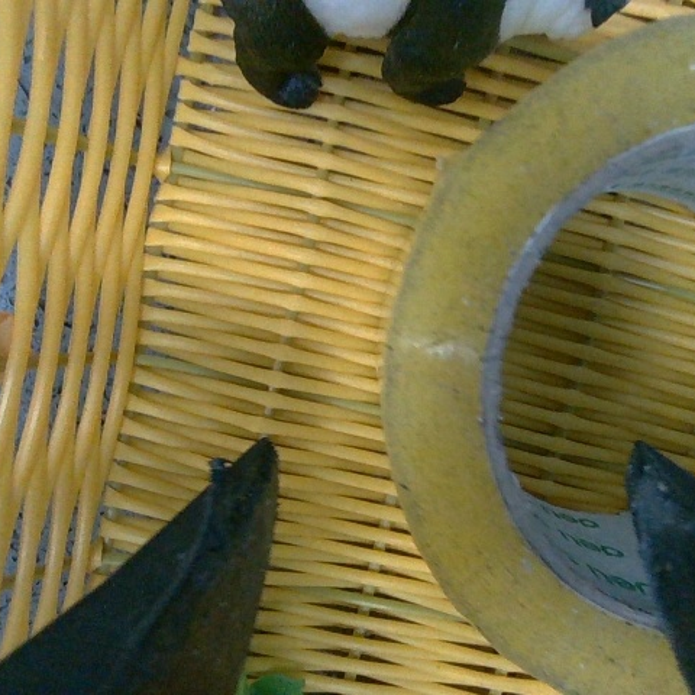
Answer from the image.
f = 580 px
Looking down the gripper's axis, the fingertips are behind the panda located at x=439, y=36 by 0.032 metres.
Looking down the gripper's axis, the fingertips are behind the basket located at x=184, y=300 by 0.040 metres.
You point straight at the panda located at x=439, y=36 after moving 0.002 metres to the left and 0.065 metres up.
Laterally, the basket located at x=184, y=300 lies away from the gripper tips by 0.057 metres to the left.
